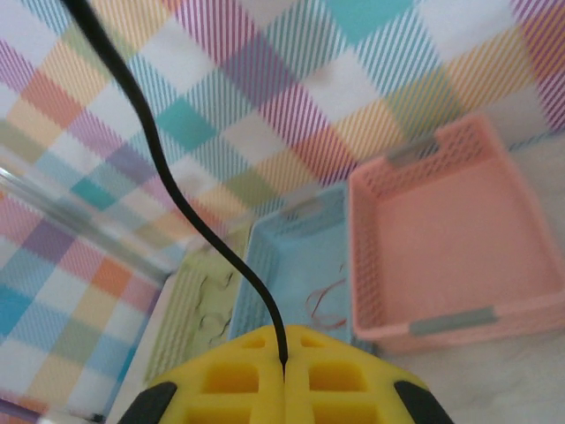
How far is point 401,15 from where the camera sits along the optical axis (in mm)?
425

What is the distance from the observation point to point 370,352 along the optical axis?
43.5 cm

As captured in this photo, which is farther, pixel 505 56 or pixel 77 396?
pixel 77 396

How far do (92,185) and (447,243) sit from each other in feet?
2.393

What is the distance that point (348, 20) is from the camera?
44.0cm

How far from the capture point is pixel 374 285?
0.476 m

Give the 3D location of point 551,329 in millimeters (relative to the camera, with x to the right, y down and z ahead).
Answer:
(273, 116, 343)

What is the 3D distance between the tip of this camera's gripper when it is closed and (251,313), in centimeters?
50.3

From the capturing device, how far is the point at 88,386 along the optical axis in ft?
2.606

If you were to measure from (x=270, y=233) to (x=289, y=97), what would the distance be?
26.7cm

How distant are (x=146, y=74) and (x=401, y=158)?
424mm

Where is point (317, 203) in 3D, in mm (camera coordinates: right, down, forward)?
(69, -17, 615)

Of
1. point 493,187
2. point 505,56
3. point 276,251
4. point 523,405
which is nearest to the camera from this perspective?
point 523,405

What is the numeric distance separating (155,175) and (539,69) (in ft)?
2.168

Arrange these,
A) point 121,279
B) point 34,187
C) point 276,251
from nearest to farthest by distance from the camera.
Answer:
point 276,251, point 34,187, point 121,279

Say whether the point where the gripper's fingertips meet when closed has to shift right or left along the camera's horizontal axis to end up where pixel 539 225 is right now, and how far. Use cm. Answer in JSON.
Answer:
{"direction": "right", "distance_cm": 25.4}

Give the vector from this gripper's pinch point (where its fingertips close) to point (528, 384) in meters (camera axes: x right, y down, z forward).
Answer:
(0.240, 0.131, 0.240)

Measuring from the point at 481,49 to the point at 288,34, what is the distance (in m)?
0.250

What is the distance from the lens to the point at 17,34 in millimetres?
533

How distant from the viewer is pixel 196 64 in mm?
520

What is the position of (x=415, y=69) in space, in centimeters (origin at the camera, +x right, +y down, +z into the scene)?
(18.7, -19.6, 47.0)

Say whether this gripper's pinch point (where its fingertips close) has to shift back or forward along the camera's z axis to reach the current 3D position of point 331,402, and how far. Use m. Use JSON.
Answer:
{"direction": "back", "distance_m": 0.035}

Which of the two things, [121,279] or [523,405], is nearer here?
[523,405]

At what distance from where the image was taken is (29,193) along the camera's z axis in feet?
2.631

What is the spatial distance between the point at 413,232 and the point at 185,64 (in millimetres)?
429

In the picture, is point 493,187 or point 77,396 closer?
point 493,187

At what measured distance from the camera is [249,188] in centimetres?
69.9
